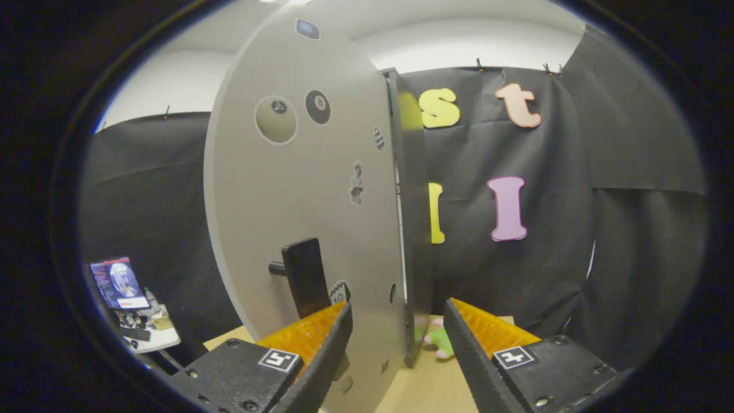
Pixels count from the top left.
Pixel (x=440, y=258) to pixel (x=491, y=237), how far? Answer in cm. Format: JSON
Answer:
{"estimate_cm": 24.9}
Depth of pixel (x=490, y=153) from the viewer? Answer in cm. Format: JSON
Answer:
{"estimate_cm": 75.0}
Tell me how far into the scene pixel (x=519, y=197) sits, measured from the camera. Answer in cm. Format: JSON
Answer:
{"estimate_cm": 70.2}
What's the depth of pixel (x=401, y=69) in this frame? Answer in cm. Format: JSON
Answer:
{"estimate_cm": 90.8}
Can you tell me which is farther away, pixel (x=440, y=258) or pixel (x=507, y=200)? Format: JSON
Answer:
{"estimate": "pixel (x=440, y=258)"}
